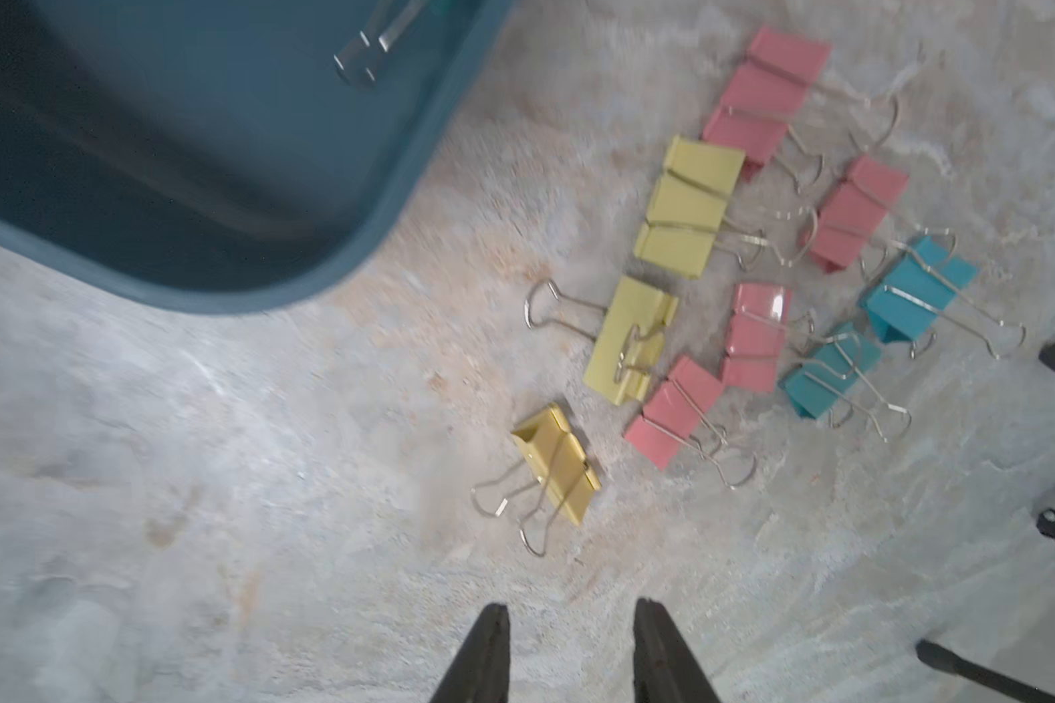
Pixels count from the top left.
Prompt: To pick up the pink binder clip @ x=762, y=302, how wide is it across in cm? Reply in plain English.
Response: Somewhere near 2.8 centimeters.

